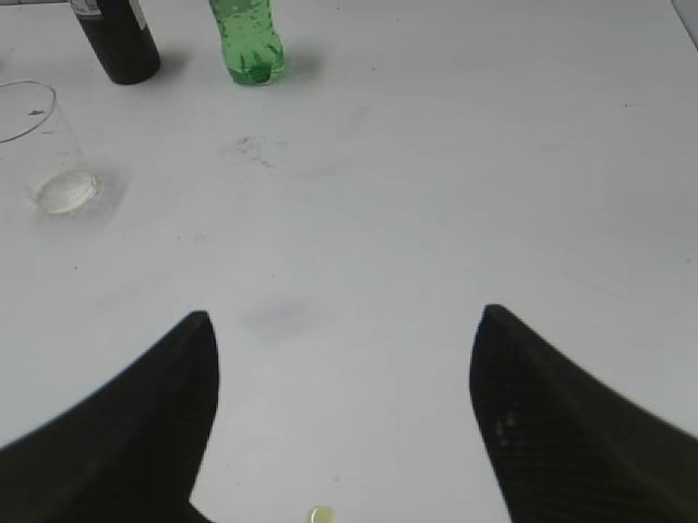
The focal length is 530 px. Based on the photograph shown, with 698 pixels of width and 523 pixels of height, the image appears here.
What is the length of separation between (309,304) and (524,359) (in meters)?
0.295

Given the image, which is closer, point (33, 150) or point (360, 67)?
point (33, 150)

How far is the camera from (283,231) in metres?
0.427

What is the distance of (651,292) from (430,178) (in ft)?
0.602

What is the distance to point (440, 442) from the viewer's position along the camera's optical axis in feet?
1.048

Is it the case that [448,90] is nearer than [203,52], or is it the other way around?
[448,90]

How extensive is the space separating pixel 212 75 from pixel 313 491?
16.87 inches

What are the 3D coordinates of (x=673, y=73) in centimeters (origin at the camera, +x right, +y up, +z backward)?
(30.2, 15.8, -50.6)

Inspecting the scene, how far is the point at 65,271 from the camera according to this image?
1.374 feet

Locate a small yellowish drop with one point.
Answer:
(319, 514)

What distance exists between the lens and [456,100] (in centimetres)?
50.9

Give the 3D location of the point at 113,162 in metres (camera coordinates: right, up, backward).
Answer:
(-0.217, 0.072, -0.493)

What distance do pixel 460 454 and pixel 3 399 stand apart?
29.9 centimetres

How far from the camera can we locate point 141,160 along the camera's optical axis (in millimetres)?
492

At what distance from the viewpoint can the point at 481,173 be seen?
0.448 metres

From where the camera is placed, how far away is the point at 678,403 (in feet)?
1.058

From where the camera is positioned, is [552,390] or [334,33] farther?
[334,33]

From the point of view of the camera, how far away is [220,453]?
1.070 ft
